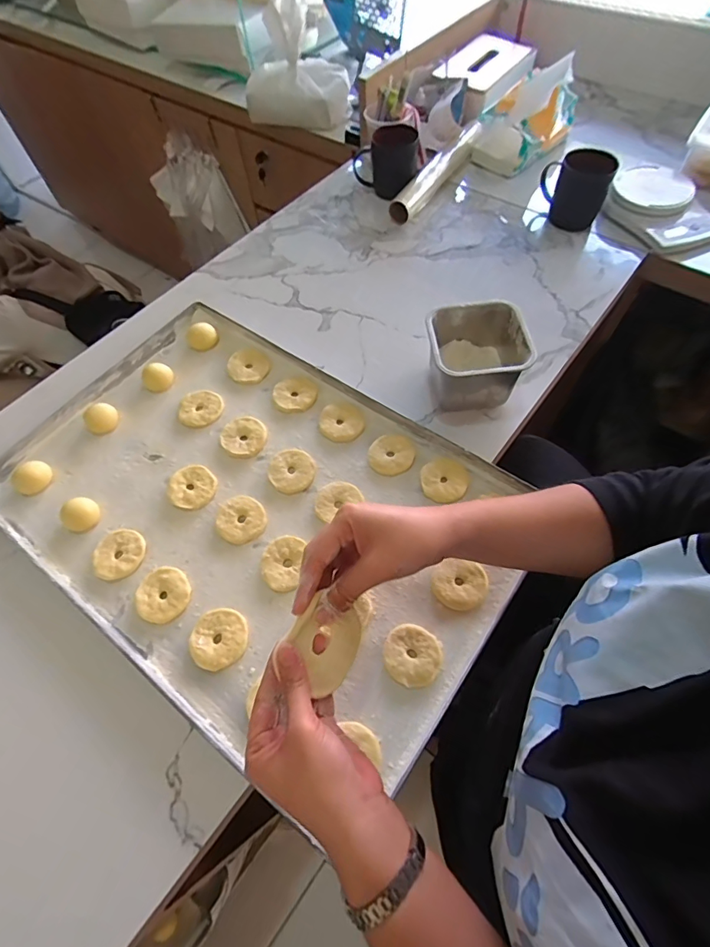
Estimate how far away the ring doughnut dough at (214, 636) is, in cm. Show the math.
Opposite edges: (219, 608), (219, 671)
Physical span ~ 6.8 cm
Apparent span = 671 - 608 = 63 px
Focal length ~ 450 px
Depth = focal length * physical span / apparent span = 450 * 6.8 / 63 = 48.6 cm
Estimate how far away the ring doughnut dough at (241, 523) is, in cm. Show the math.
Opposite edges: (215, 520), (267, 520)
Physical span ~ 6.3 cm
Apparent span = 267 - 215 = 52 px
Depth = focal length * physical span / apparent span = 450 * 6.3 / 52 = 54.5 cm
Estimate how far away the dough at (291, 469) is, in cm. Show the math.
Opposite edges: (267, 471), (316, 471)
Physical span ~ 6.2 cm
Apparent span = 316 - 267 = 49 px
Depth = focal length * physical span / apparent span = 450 * 6.2 / 49 = 56.9 cm
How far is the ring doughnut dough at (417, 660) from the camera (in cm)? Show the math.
Opposite edges: (413, 624), (413, 689)
Physical span ~ 6.7 cm
Apparent span = 689 - 624 = 65 px
Depth = focal length * physical span / apparent span = 450 * 6.7 / 65 = 46.4 cm
